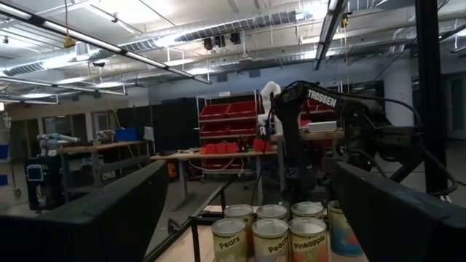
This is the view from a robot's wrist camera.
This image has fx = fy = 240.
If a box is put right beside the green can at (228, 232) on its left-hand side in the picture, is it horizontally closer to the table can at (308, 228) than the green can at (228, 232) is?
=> no
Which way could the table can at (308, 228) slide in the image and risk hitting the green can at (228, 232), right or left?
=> left
